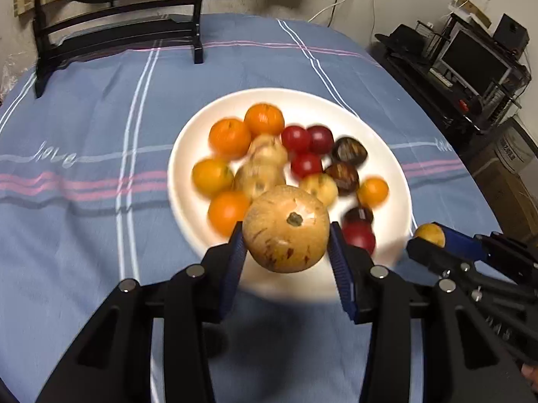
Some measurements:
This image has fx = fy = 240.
**Question:** Looking at this photo, what's the depth of the white plate at pixel (382, 148)? Report lengths in m.
**Answer:** 0.287

**Question:** How wide do my fingers need to spread to hold the tan speckled fruit at pixel (285, 234)? Report lengths in m.
**Answer:** 0.041

**Question:** Estimate how far from the lens the tan speckled fruit at pixel (285, 234) is. Report lengths in m.
**Answer:** 0.100

